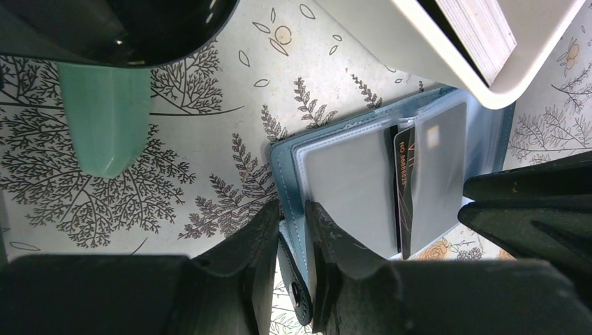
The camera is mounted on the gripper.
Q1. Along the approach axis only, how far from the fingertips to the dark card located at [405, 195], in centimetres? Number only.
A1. 1.7

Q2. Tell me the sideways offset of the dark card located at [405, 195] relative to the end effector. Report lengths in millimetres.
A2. right by 63

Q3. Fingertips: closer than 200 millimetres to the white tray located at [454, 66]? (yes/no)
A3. Yes

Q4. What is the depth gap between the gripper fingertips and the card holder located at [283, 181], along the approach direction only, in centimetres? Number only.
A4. 0.8

